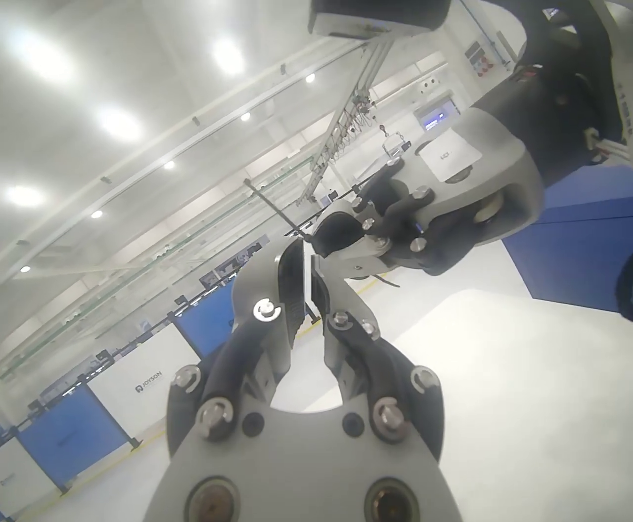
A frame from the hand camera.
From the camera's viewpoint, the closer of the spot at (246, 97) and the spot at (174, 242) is the spot at (246, 97).
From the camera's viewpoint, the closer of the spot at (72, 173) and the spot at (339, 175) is the spot at (72, 173).
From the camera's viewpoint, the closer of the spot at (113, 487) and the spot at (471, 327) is the spot at (471, 327).
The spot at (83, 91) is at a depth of 271 centimeters.
